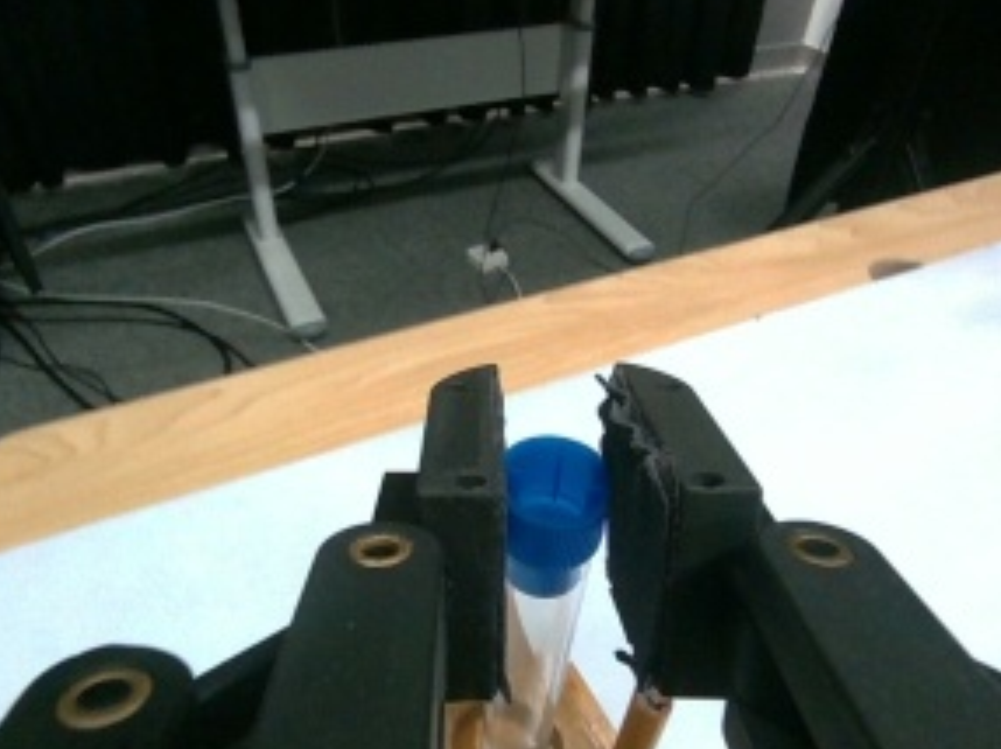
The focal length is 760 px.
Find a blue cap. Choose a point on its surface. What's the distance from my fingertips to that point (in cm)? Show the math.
Where the fingertips would meet: at (547, 457), depth ~ 11.4 cm
Blue cap: at (558, 474), depth ~ 9.6 cm
Ahead = object depth - fingertip depth = 9.6 - 11.4 = -1.8 cm
Right of the fingertips ~ 0.0 cm
Down from the fingertips ~ 0.1 cm
Straight-line distance = sqrt(ahead**2 + right**2 + down**2) = sqrt((-1.8)**2 + 0.0**2 + 0.1**2) = 1.8 cm
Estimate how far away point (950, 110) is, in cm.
125.1
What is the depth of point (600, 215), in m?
1.769
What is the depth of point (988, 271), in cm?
47.1
